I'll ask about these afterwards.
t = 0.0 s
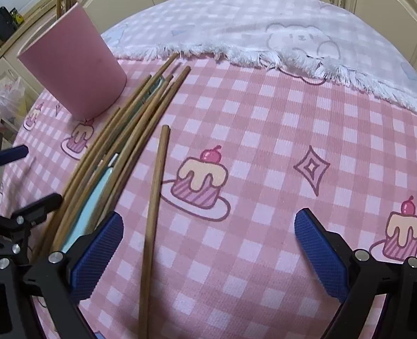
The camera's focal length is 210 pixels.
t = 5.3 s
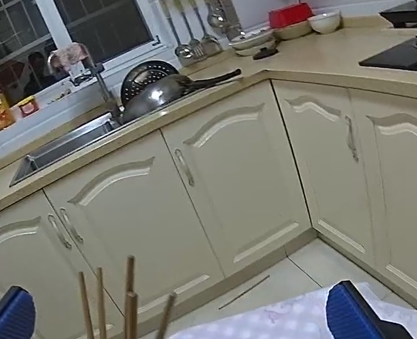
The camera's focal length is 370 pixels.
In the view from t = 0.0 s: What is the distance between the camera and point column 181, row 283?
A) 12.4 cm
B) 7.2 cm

A)

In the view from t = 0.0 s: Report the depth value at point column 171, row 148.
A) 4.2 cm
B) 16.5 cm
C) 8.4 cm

B)

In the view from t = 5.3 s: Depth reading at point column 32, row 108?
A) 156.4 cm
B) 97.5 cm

A)

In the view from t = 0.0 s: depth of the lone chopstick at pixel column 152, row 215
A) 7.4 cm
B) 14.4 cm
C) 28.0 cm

B)

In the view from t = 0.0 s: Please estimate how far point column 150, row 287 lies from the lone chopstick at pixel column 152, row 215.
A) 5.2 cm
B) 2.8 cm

A)

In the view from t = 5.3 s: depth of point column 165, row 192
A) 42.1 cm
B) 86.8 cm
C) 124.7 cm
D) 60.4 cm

C)

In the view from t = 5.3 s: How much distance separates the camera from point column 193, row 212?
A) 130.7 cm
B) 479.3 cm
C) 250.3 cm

A)

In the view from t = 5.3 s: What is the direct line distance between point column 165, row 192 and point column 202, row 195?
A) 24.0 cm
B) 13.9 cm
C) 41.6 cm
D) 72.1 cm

B)

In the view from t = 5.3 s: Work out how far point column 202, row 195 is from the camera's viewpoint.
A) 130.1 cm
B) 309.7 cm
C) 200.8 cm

A)

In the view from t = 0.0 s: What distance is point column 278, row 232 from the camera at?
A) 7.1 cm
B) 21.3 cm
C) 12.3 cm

C)

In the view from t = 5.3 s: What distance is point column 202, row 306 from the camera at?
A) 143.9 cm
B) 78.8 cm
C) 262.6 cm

A)

